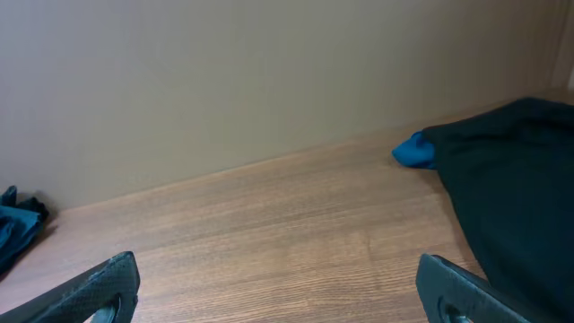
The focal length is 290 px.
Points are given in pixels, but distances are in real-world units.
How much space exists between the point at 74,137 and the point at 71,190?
14.5 centimetres

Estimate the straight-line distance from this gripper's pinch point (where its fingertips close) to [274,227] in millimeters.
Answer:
335

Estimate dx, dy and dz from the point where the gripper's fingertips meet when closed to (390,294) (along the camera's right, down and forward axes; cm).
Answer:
(10.4, 9.6, 18.8)

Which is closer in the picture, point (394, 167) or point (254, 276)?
point (254, 276)

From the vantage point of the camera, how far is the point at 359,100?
0.576m

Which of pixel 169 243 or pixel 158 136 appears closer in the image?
pixel 169 243

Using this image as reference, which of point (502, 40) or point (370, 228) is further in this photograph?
point (502, 40)

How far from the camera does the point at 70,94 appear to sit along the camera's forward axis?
0.560 m

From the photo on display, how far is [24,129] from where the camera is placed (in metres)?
0.591

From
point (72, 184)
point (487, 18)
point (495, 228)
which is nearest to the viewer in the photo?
point (495, 228)

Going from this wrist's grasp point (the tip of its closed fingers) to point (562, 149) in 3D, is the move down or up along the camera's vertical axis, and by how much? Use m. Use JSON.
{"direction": "up", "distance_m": 0.050}

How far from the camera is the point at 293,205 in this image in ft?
1.510

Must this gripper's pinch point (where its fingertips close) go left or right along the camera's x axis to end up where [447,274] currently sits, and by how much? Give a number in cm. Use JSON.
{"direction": "right", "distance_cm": 4.5}

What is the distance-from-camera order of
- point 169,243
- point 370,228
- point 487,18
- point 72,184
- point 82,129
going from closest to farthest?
point 370,228
point 169,243
point 487,18
point 82,129
point 72,184

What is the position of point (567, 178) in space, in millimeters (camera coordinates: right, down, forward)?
(334, 22, 341)

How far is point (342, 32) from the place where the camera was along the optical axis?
516mm

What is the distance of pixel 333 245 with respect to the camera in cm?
36.2

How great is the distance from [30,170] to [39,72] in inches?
9.45

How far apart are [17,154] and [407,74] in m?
0.826

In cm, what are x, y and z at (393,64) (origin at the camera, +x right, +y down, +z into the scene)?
(20.4, -18.1, 54.3)

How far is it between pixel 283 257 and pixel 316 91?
333 millimetres

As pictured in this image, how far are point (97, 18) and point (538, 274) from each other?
0.691 metres

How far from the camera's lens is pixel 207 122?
23.35 inches

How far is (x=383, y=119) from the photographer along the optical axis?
59.7cm

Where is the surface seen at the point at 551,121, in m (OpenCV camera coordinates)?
(0.396, -0.058, 0.427)

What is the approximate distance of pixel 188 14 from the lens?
19.59 inches

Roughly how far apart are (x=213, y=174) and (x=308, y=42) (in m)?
0.338
